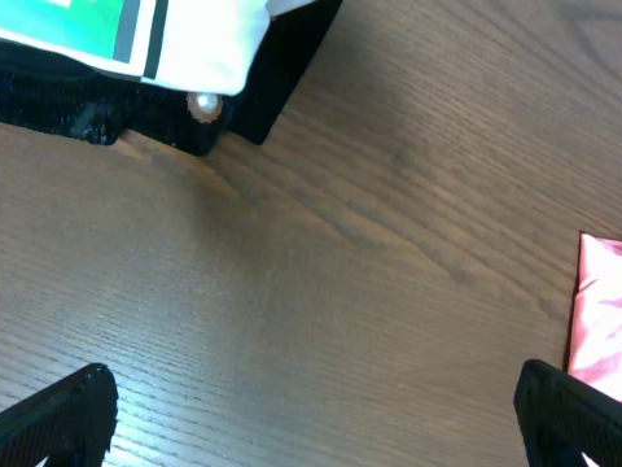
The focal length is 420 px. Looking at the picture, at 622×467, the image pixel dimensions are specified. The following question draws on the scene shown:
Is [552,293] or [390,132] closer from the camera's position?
[390,132]

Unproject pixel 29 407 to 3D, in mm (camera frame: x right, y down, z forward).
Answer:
(-48, 30, 70)

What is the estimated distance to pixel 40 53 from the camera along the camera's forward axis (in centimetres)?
18.9

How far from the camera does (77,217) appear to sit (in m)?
0.250

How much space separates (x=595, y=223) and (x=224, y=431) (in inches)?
12.88

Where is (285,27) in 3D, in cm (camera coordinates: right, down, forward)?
(-1.7, -13.9, 28.5)

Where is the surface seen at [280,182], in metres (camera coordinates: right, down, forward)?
(-0.020, -0.034, 0.282)

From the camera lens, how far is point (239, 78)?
0.697 ft

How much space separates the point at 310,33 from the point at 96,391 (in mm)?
271

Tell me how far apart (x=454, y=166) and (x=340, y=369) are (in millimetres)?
169

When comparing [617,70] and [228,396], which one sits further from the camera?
[617,70]

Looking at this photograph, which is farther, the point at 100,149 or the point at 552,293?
the point at 552,293

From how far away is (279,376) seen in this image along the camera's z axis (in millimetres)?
273

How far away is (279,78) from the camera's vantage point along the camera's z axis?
28.3cm

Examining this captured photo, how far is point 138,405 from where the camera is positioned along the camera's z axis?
9.90 inches

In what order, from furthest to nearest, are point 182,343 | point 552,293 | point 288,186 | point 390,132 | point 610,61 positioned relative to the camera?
point 610,61 > point 552,293 > point 390,132 > point 288,186 > point 182,343

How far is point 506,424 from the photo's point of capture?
311mm

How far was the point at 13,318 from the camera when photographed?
238mm

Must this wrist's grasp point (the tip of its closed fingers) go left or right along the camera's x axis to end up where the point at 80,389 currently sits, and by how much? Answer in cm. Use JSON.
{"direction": "left", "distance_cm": 4.3}

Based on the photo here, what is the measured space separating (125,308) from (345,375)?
14.8 centimetres

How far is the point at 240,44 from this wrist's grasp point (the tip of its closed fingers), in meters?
0.173

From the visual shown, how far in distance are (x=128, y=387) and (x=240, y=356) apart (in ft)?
0.224

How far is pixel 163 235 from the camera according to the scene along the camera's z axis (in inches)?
10.29

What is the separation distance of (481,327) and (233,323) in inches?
7.12

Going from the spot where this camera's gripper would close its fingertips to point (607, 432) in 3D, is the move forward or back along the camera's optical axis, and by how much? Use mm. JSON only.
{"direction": "back", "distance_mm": 28}

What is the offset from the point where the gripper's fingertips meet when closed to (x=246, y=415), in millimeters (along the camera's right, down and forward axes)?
(-39, 82, 171)

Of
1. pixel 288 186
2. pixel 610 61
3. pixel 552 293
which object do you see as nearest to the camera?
pixel 288 186
